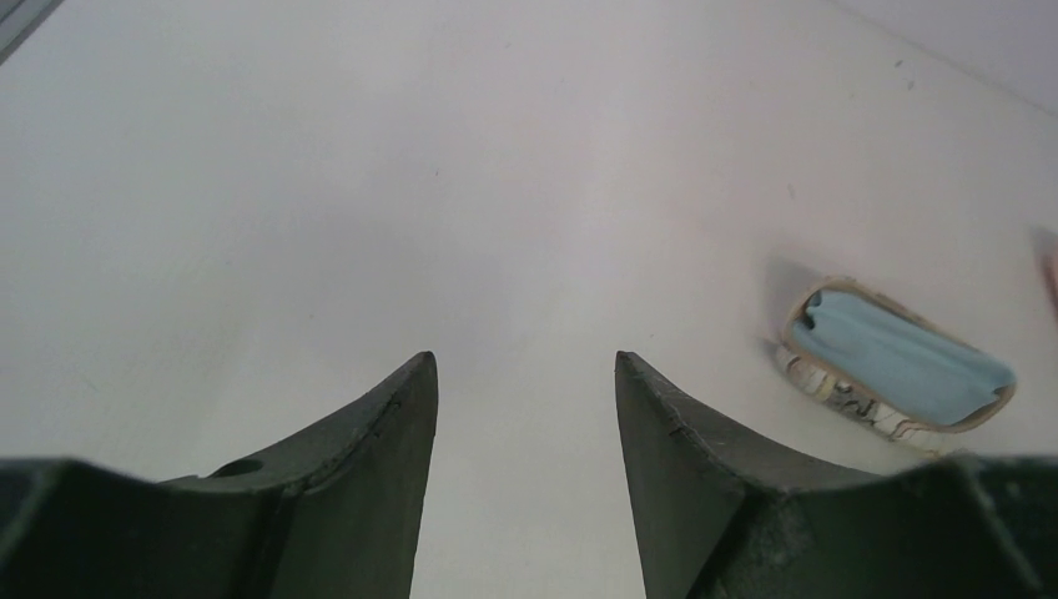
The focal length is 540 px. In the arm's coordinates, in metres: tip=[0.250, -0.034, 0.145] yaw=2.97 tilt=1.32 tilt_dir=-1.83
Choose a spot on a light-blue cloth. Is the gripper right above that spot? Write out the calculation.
Light-blue cloth: at (935, 377)
Where the gripper would land: (446, 447)
Gap right in the picture ≈ 0.311 m
Gap up in the picture ≈ 0.051 m
Picture right, in the arm's axes = (cos(yaw), sin(yaw)) = (cos(2.97), sin(2.97)) = (-0.985, 0.171)
Picture up, in the arm's axes = (-sin(yaw), cos(yaw)) = (-0.171, -0.985)
Move = gap right · picture right + gap up · picture up = 0.311 · (-0.985, 0.171) + 0.051 · (-0.171, -0.985) = (-0.315, 0.003) m
New position = tip + move = (0.250, -0.034) + (-0.315, 0.003) = (-0.065, -0.031) m
Distance to move = √((-0.315)² + 0.003²) = 0.315 m
Lined up (within 0.02 m)? 0.315 ≥ 0.02, so no
